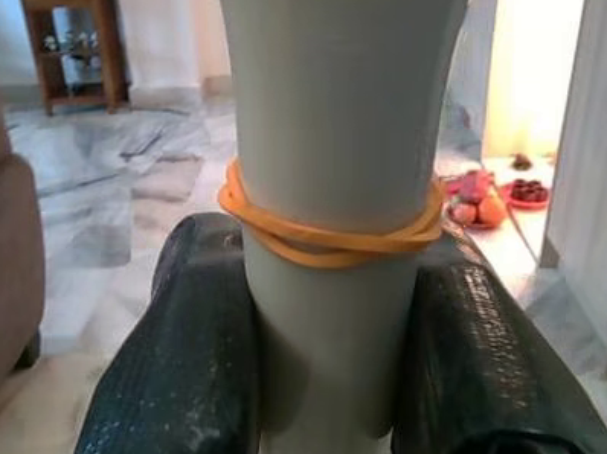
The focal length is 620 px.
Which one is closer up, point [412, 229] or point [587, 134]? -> point [412, 229]
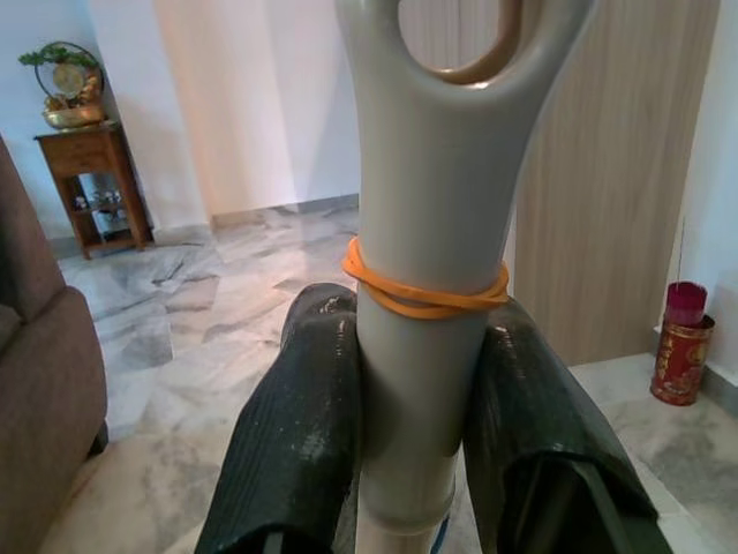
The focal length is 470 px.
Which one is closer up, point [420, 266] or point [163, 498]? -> point [420, 266]
